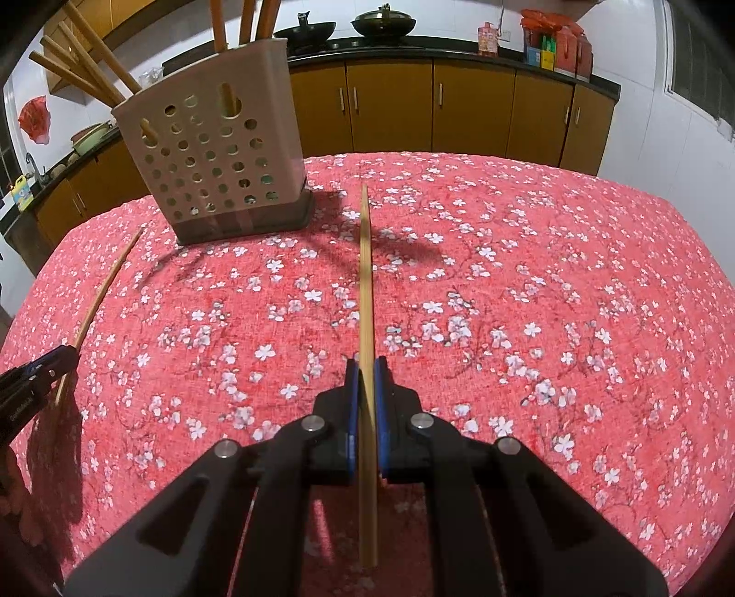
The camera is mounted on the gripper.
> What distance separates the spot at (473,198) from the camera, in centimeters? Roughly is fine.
Maybe 23 cm.
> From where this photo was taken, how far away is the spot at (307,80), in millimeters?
That's 914 mm.
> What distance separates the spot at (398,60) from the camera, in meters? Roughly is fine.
About 0.87 m from the camera.
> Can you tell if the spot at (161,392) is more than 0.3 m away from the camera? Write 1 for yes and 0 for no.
0
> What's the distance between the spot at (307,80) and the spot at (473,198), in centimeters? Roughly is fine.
Around 114 cm.
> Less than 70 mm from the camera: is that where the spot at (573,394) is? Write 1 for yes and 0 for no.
0
